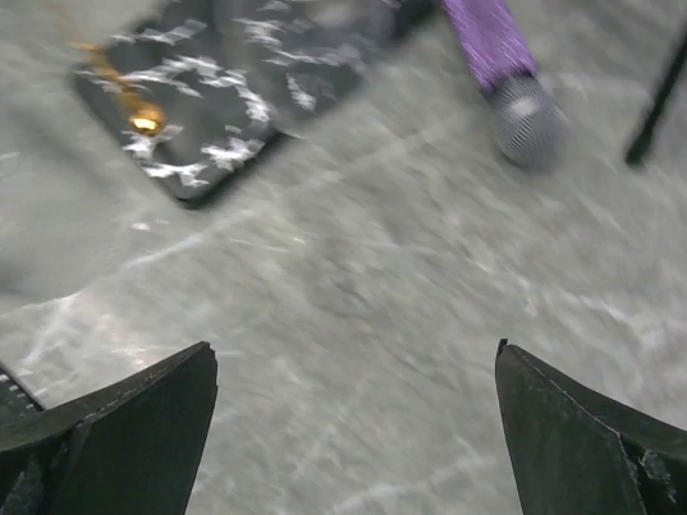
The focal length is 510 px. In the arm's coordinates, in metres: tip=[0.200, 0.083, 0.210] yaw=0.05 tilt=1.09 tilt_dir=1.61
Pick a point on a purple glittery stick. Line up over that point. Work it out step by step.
Purple glittery stick: at (493, 42)
Where the gripper would land: (361, 385)
Error right in the image ≈ 0.093 m
Error up in the image ≈ 0.245 m
Image right, in the arm's axes = (cos(yaw), sin(yaw)) = (cos(0.05), sin(0.05)) = (0.999, 0.050)
Image up, in the arm's axes = (-sin(yaw), cos(yaw)) = (-0.050, 0.999)
Move = error right * image right + error up * image up = 0.093 * (0.999, 0.050) + 0.245 * (-0.050, 0.999) = (0.081, 0.249) m
Goal = tip + move = (0.200, 0.083) + (0.081, 0.249) = (0.281, 0.332) m
Length of the move = sqrt(0.081^2 + 0.249^2) = 0.262 m
Already lined up (within 0.02 m)? 0.262 >= 0.02, so no
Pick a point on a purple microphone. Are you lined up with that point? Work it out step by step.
Purple microphone: at (530, 124)
Where the gripper would land: (361, 385)
Error right in the image ≈ 0.114 m
Error up in the image ≈ 0.176 m
Image right, in the arm's axes = (cos(yaw), sin(yaw)) = (cos(0.05), sin(0.05)) = (0.999, 0.050)
Image up, in the arm's axes = (-sin(yaw), cos(yaw)) = (-0.050, 0.999)
Move = error right * image right + error up * image up = 0.114 * (0.999, 0.050) + 0.176 * (-0.050, 0.999) = (0.105, 0.182) m
Goal = tip + move = (0.200, 0.083) + (0.105, 0.182) = (0.305, 0.265) m
Length of the move = sqrt(0.105^2 + 0.182^2) = 0.210 m
Lined up (within 0.02 m)? 0.210 >= 0.02, so no
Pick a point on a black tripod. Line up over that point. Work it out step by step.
Black tripod: at (637, 151)
Where the gripper would land: (361, 385)
Error right in the image ≈ 0.206 m
Error up in the image ≈ 0.174 m
Image right, in the arm's axes = (cos(yaw), sin(yaw)) = (cos(0.05), sin(0.05)) = (0.999, 0.050)
Image up, in the arm's axes = (-sin(yaw), cos(yaw)) = (-0.050, 0.999)
Move = error right * image right + error up * image up = 0.206 * (0.999, 0.050) + 0.174 * (-0.050, 0.999) = (0.197, 0.184) m
Goal = tip + move = (0.200, 0.083) + (0.197, 0.184) = (0.397, 0.267) m
Length of the move = sqrt(0.197^2 + 0.184^2) = 0.270 m
Already lined up (within 0.02 m)? 0.270 >= 0.02, so no
